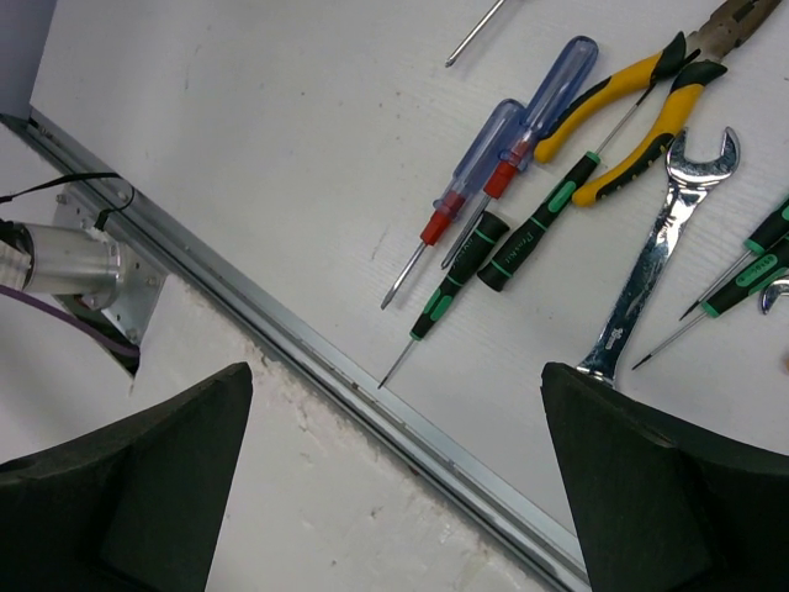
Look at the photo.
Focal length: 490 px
If the image is given a quarter turn clockwise, would the metal rail at pixel [310, 359] end up above or below the silver wrench at pixel [652, 264]?
Answer:
Above
Does the metal rail at pixel [310, 359] miss out on being the more distant of it and the silver wrench at pixel [652, 264] from the lens?
Answer:
No
After swapping the silver wrench at pixel [652, 264] with the metal rail at pixel [310, 359], is the metal rail at pixel [310, 359] on the left or right side of the silver wrench at pixel [652, 264], as seen by the camera?
Answer:
Right
Suppose you list the objects from nearest to farthest relative to the camera. Is the metal rail at pixel [310, 359] listed later than the silver wrench at pixel [652, 264]?
Answer:
Yes
